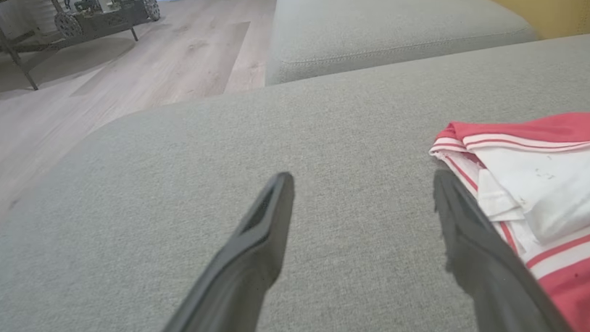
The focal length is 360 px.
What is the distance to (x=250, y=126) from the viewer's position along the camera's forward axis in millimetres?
386

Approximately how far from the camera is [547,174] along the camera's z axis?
20.3 centimetres

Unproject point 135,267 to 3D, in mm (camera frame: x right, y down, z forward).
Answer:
(-106, 68, 262)

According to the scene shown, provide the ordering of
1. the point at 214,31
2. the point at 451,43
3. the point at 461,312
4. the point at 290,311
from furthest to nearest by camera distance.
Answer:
the point at 214,31 → the point at 451,43 → the point at 290,311 → the point at 461,312

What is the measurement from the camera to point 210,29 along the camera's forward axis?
234.1 centimetres

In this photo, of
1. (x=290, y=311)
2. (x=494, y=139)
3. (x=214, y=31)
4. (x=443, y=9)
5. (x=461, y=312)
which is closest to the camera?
(x=461, y=312)

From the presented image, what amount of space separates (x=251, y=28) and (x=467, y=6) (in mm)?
1709

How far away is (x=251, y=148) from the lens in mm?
345

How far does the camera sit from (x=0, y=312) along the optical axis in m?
0.27

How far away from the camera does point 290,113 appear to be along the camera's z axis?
38.9cm

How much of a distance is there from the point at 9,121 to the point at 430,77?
5.786 ft

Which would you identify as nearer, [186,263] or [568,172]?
[568,172]

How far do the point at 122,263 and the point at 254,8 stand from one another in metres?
2.76

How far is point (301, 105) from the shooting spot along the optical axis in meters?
0.40

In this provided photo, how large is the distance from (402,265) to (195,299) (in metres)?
0.17

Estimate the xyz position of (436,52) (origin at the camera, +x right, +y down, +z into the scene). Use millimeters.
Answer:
(267, -217, 631)

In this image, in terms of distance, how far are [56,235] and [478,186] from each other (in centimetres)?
32.6

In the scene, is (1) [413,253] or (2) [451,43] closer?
(1) [413,253]

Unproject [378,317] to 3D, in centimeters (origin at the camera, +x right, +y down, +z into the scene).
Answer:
(4.6, 8.4, 19.4)

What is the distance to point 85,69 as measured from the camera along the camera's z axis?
79.43 inches

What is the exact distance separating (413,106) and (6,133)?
1.67 meters

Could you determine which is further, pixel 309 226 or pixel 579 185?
pixel 309 226

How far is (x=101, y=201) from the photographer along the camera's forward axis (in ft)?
1.11
